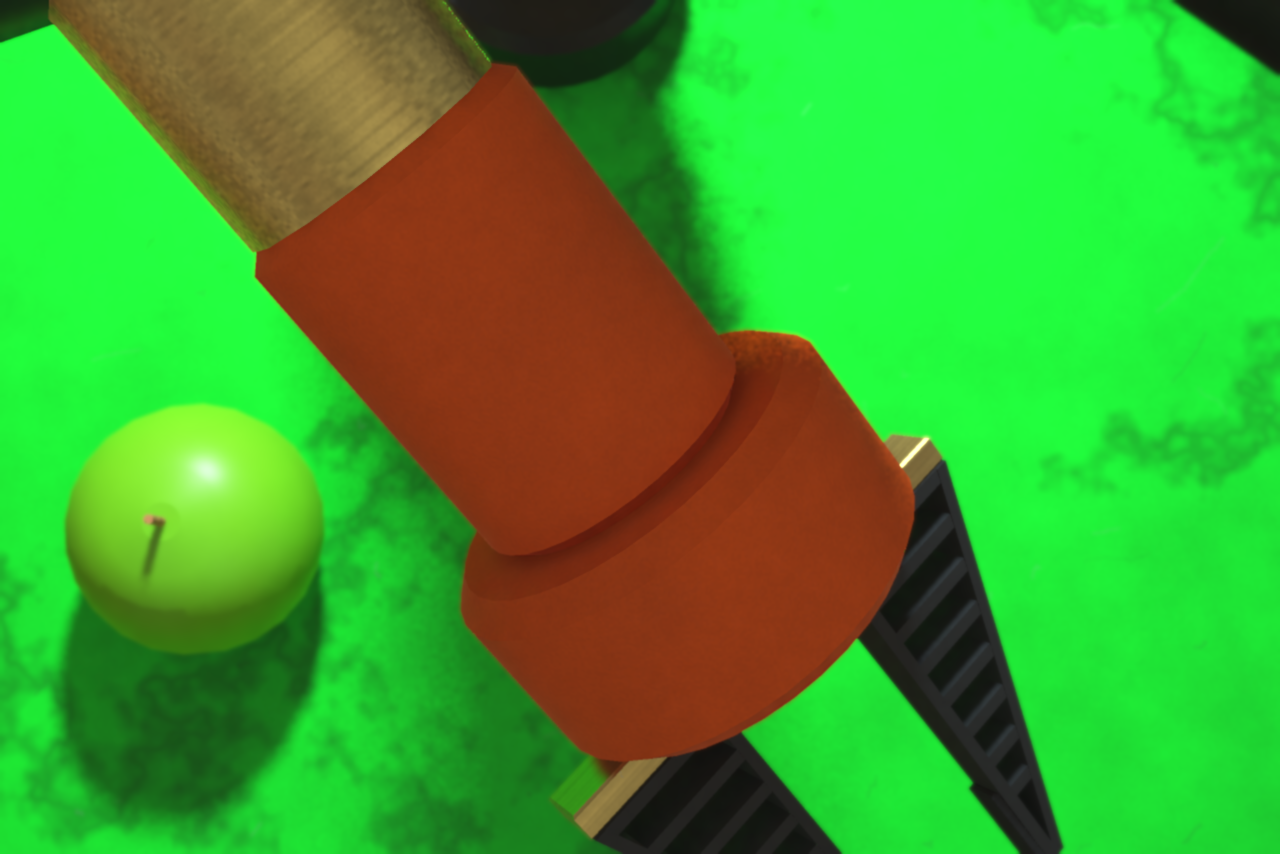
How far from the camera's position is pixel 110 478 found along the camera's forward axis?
38.2cm

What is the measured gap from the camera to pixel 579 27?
42.5cm

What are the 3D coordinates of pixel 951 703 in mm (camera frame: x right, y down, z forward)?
(61, 54, 286)

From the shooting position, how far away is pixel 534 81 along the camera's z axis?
44.9 cm

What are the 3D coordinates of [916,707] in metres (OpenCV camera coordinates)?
(0.056, 0.057, 0.293)

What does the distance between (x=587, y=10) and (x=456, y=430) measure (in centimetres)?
23.3

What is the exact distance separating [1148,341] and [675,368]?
0.265m

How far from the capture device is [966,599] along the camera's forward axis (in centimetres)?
28.9

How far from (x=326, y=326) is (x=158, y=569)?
7.03 inches

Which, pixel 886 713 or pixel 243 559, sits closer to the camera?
pixel 243 559

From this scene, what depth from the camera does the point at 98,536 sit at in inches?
14.95

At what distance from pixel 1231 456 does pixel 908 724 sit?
0.424 ft

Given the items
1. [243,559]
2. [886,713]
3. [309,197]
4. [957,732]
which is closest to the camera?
[309,197]

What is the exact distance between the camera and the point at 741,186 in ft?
1.493

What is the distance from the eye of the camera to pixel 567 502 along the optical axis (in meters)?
0.230

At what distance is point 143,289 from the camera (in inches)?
17.71

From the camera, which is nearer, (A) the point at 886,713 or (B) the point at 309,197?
(B) the point at 309,197

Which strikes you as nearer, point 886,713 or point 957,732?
point 957,732

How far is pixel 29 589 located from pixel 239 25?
0.288 meters

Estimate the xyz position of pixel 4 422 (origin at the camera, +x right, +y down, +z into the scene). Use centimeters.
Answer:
(-19.4, -0.1, 44.4)

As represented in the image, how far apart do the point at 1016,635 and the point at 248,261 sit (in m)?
0.262

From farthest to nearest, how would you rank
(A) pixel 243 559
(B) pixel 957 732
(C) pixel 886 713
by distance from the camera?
(C) pixel 886 713
(A) pixel 243 559
(B) pixel 957 732

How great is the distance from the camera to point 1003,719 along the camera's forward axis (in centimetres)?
29.7
